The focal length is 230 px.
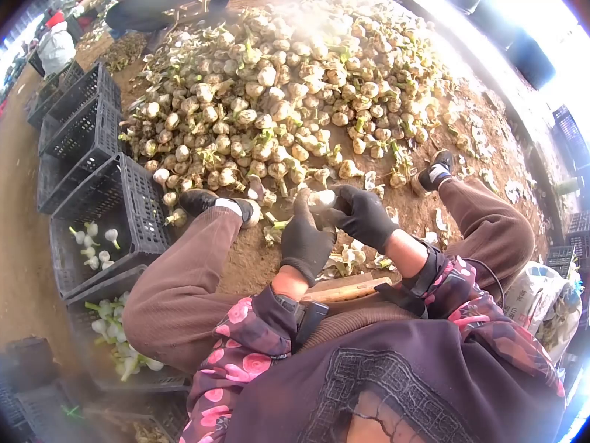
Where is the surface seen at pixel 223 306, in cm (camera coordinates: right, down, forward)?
(-12.5, 14.8, 36.3)

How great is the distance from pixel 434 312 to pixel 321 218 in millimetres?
250

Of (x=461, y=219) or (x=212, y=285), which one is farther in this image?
(x=461, y=219)

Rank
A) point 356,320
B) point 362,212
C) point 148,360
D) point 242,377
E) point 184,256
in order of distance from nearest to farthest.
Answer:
point 242,377 → point 356,320 → point 362,212 → point 184,256 → point 148,360

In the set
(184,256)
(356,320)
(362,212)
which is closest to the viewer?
(356,320)

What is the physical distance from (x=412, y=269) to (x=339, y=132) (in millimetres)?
535

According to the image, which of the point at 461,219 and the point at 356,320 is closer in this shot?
the point at 356,320

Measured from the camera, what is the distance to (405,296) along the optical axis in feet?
1.07

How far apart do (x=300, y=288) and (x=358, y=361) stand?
0.14 m

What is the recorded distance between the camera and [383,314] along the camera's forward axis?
30.3 centimetres

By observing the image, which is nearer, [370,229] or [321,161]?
[370,229]

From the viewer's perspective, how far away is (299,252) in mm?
322

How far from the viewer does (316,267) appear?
0.32 m

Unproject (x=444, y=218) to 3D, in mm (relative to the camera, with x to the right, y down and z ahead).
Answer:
(525, -16, 675)

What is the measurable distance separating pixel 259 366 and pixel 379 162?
0.67 m

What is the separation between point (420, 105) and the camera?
0.63 m

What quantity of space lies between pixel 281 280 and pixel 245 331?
0.299ft

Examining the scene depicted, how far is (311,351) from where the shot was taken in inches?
8.79

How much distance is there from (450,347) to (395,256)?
191 millimetres

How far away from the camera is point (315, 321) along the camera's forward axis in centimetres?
31.6

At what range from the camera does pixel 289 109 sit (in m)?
0.60

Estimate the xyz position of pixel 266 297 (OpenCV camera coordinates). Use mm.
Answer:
(-40, 105, 302)

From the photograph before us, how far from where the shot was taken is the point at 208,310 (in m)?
0.34
